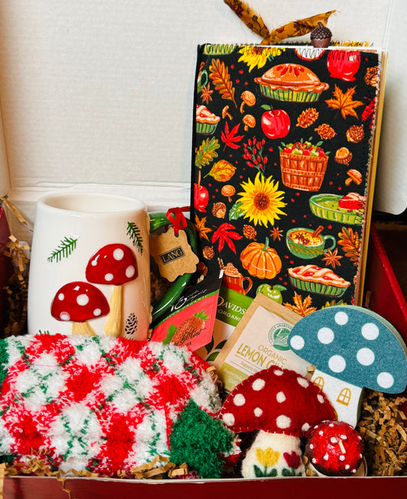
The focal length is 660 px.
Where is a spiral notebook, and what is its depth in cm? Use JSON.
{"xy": [287, 168], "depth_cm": 50.0}
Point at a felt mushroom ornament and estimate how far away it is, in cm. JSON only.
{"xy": [276, 419], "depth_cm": 43.4}
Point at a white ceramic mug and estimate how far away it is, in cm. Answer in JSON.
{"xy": [90, 266], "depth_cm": 46.6}
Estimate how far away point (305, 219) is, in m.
0.504
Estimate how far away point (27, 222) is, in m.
0.568
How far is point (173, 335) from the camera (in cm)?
50.0
